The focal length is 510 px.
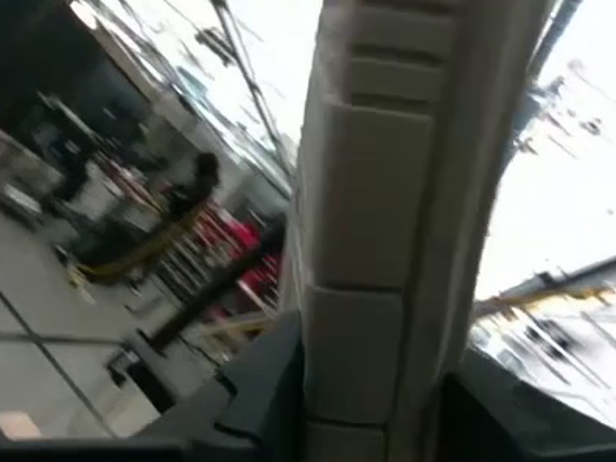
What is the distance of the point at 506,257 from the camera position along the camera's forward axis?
4.435 metres

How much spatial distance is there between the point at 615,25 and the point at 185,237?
316.9 centimetres

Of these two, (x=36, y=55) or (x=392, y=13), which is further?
(x=36, y=55)

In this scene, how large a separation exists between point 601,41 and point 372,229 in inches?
126.31

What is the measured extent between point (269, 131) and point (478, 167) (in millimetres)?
4622

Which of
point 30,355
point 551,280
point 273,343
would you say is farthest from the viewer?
point 551,280

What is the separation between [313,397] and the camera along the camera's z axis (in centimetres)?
8.0

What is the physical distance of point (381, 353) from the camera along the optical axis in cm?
7.7

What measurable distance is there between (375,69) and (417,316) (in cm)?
3.6

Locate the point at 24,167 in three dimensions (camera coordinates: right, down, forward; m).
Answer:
(-2.304, -0.515, 4.071)

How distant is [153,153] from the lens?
4328 millimetres

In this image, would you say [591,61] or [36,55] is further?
[36,55]

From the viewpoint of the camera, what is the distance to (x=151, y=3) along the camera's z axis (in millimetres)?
4484

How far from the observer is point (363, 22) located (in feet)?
0.220

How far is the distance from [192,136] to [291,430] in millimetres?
4551

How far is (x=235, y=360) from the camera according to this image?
0.266ft

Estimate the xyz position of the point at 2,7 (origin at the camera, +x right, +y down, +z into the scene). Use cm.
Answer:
(-245.4, -179.6, 405.3)

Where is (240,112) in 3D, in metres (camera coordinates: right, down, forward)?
(-0.618, -1.075, 4.632)

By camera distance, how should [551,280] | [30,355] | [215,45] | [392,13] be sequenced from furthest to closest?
1. [215,45]
2. [551,280]
3. [30,355]
4. [392,13]

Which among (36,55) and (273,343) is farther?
(36,55)

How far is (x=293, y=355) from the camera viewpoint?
0.083 m

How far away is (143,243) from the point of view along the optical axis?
13.257 feet

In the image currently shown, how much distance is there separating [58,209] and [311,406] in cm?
446.5
